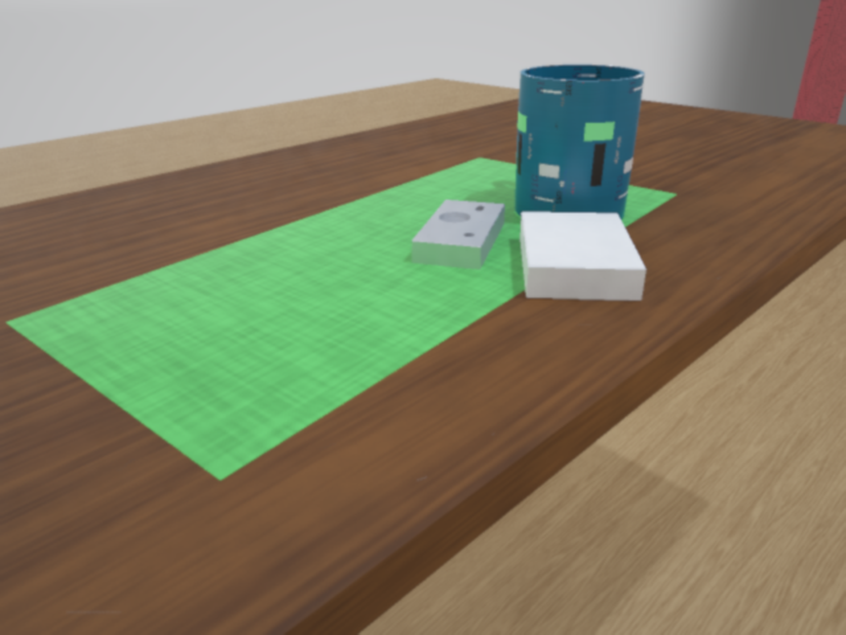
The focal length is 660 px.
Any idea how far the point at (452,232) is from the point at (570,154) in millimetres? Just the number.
105
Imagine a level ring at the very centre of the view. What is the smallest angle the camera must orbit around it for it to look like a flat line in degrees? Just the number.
28
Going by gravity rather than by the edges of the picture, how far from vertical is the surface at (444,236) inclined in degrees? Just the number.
89
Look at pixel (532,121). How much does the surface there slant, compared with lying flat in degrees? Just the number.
90
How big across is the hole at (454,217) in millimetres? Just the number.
23
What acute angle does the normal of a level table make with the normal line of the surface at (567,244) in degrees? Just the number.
0
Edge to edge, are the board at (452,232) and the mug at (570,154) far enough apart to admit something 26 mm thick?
no
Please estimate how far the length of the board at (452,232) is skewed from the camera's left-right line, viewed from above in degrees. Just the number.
74
